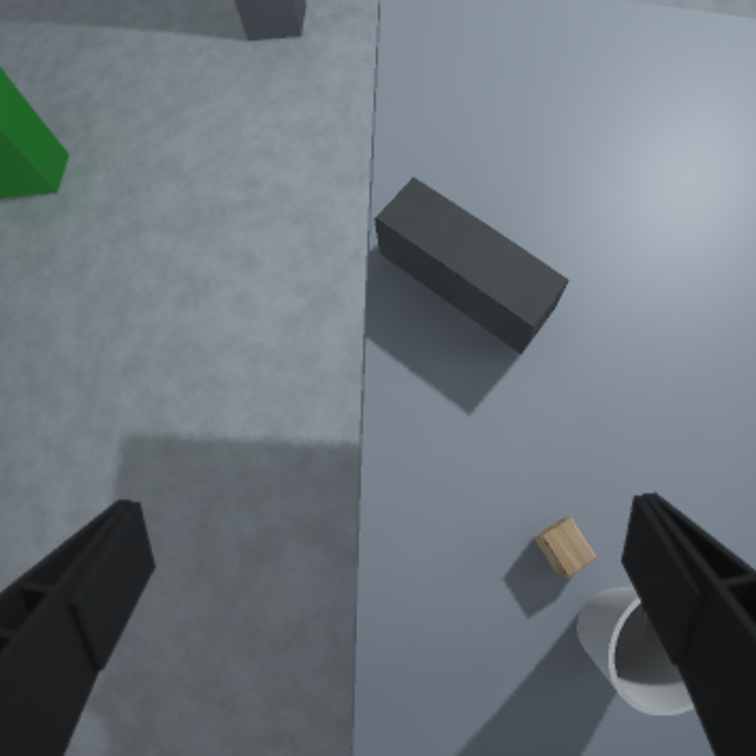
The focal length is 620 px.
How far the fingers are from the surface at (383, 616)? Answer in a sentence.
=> Distance is 29.8 centimetres.
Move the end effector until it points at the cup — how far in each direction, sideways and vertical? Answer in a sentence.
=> That's 15.6 centimetres to the right and 22.8 centimetres down.
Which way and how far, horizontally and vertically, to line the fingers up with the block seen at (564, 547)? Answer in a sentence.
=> You'd go 10.5 centimetres to the right and 15.7 centimetres down.
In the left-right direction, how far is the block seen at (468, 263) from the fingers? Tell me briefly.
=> Estimate: 5.0 centimetres to the right.
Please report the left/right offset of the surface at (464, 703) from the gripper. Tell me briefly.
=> About 4.8 centimetres to the right, I think.
